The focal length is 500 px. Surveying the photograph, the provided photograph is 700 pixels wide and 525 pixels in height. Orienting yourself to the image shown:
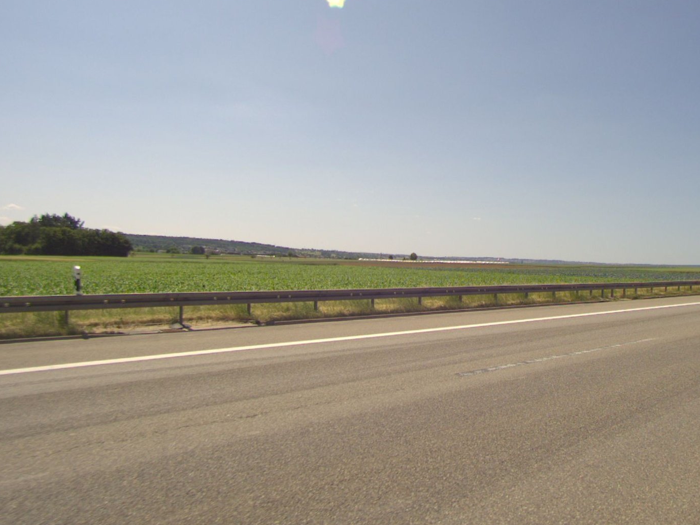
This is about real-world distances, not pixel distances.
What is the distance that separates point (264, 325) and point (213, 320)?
135 cm

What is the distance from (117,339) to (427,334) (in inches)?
248

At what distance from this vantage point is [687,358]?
310 inches

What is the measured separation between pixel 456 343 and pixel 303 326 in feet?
14.4

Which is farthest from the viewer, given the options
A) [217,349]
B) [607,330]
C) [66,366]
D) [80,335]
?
[607,330]

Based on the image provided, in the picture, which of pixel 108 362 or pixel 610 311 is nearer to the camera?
pixel 108 362

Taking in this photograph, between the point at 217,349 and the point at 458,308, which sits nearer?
the point at 217,349

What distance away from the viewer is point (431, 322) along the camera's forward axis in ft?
44.4

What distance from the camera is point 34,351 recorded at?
909cm

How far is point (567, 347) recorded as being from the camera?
359 inches

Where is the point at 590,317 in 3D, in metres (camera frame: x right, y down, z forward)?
(7.42, 1.62, 14.87)

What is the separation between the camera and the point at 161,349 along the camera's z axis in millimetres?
9024

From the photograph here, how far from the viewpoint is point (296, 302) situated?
47.3ft

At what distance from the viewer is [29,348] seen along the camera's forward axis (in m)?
9.40

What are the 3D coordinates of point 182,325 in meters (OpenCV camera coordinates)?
(-3.92, 1.44, 12.35)

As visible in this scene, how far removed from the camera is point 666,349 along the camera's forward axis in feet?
28.9

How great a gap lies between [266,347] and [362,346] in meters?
1.73

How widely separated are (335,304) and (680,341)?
9059 millimetres

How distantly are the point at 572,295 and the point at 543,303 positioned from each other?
10.9 ft

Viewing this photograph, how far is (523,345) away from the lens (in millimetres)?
9431

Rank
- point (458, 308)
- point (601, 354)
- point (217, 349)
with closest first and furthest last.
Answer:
point (601, 354) → point (217, 349) → point (458, 308)

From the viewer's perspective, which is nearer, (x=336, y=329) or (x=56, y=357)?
(x=56, y=357)

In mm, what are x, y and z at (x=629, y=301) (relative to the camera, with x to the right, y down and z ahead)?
(12737, 1701, 21812)
